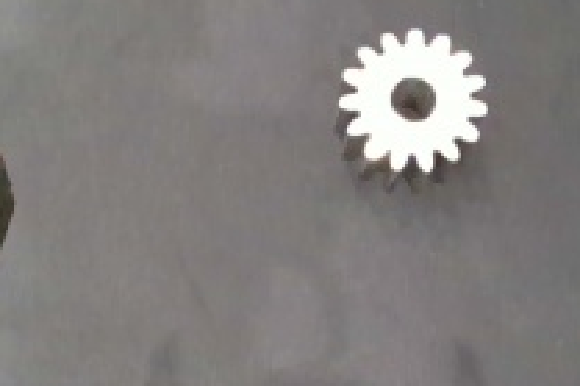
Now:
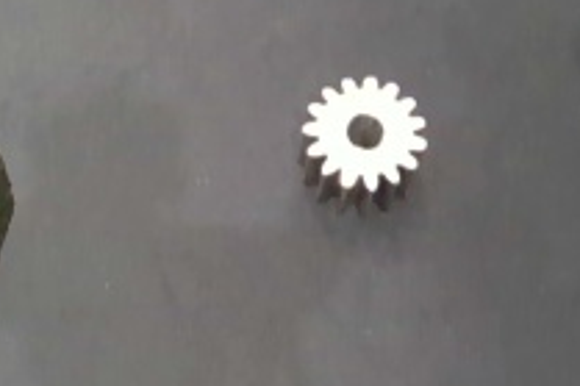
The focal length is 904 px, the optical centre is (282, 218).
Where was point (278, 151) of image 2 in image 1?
[309, 119]
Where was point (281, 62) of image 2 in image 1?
[303, 8]
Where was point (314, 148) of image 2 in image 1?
[355, 125]
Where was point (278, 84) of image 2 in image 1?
[302, 36]
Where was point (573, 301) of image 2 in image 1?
out of view
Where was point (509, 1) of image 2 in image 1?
out of view
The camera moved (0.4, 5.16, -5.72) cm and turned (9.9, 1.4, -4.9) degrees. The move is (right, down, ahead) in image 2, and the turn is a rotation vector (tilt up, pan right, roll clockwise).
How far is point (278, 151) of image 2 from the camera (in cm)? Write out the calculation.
Match in image 1: (309, 119)
Lens distortion: small
With the camera's turn undone = (309, 119) rotated by (-9.9, -1.4, 4.9) degrees = (288, 277)
Shift in y = 277 - 151 = 126 px
Pixels from centre = 277 - 218 = 59 px
Depth = (focal length * move down - pixels from centre * move ahead) / shift = (904 * 5.16 - 59 * (-5.72)) / 126 = (4664.64 - (-337.48)) / 126 = 5002.12 / 126 = 39.7 cm
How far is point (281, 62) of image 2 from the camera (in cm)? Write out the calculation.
Match in image 1: (303, 8)
Lens distortion: small
With the camera's turn undone = (303, 8) rotated by (-9.9, -1.4, 4.9) degrees = (291, 169)
Shift in y = 169 - 62 = 107 px
Pixels from centre = 169 - 218 = -49 px
Depth = (focal length * move down - pixels from centre * move ahead) / shift = (904 * 5.16 - (-49) * (-5.72)) / 107 = (4664.64 - 280.28) / 107 = 4384.36 / 107 = 41.0 cm
